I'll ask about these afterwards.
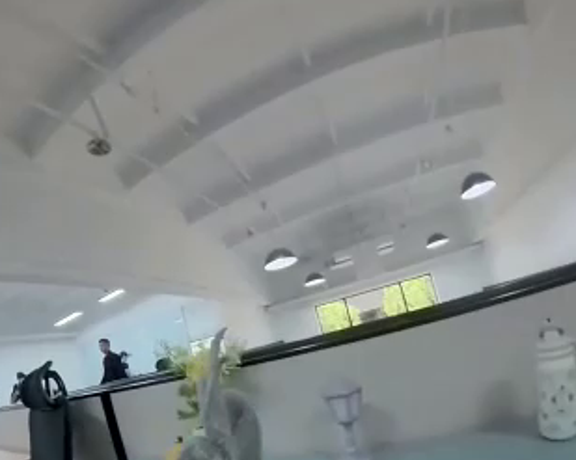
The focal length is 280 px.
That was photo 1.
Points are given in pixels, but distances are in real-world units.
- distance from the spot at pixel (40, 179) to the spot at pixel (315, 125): 3.48 metres.
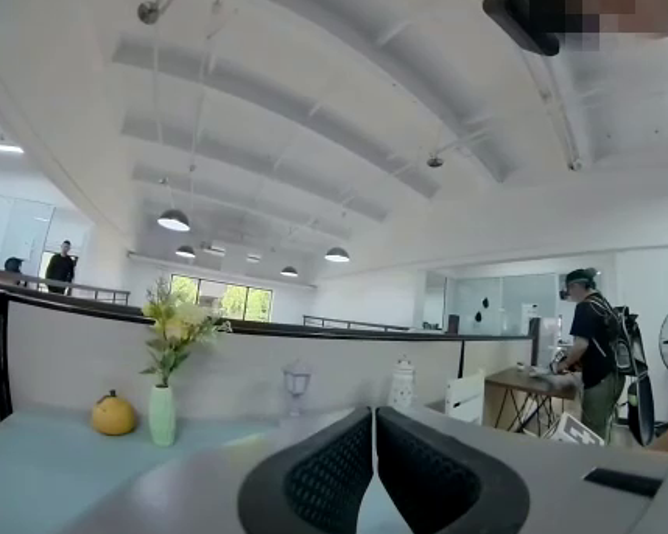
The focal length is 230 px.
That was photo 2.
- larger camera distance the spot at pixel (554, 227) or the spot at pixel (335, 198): The spot at pixel (335, 198).
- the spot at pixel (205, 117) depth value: 3.09 metres.
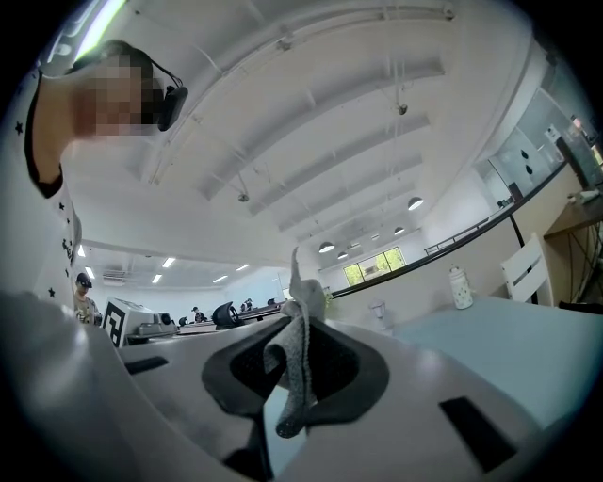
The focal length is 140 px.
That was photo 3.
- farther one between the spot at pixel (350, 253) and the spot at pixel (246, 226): The spot at pixel (350, 253).
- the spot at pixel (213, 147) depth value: 1.87 metres.
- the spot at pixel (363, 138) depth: 2.68 metres.
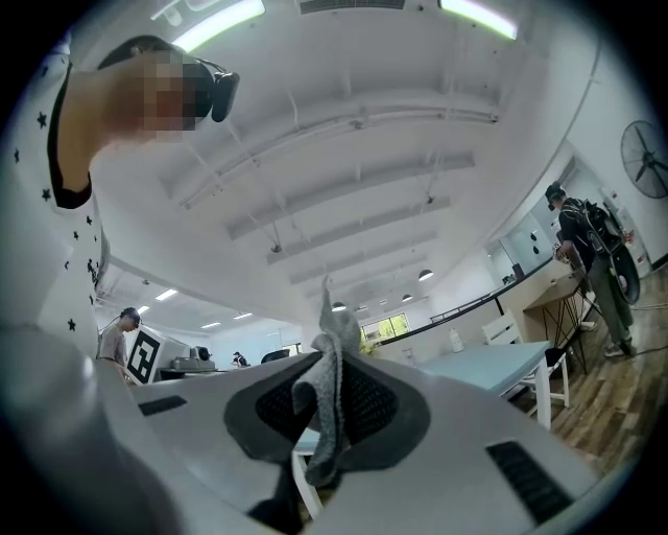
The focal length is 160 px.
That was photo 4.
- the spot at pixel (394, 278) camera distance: 6.57 metres.
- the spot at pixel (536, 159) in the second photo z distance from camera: 2.60 metres.
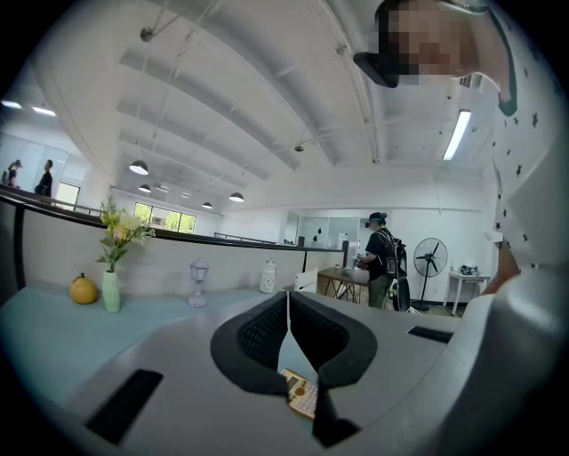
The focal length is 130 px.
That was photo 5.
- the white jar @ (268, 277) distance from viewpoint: 0.71 metres.
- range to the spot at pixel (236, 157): 4.15 metres.
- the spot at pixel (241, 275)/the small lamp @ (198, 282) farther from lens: The spot at pixel (241, 275).
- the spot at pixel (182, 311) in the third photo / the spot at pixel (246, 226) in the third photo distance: 4.19 metres.
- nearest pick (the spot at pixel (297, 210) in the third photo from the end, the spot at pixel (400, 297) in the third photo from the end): The spot at pixel (400, 297) in the third photo from the end.
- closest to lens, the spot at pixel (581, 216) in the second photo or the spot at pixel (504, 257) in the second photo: The spot at pixel (581, 216) in the second photo.
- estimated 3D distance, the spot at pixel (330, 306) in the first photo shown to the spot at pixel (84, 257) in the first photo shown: 4.56 metres.
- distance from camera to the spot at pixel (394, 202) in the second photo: 4.98 metres.
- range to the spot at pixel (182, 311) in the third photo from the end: 4.09 metres.
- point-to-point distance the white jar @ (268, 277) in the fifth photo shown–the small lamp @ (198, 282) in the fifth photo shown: 0.36 metres.
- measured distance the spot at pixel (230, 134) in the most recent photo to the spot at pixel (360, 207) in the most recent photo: 3.97 metres.
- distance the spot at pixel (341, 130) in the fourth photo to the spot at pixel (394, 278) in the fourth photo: 5.92 metres.
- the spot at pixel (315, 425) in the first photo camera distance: 0.53 metres.
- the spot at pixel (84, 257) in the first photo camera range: 2.66 metres.
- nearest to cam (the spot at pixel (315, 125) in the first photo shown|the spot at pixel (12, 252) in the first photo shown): The spot at pixel (12, 252) in the first photo shown.
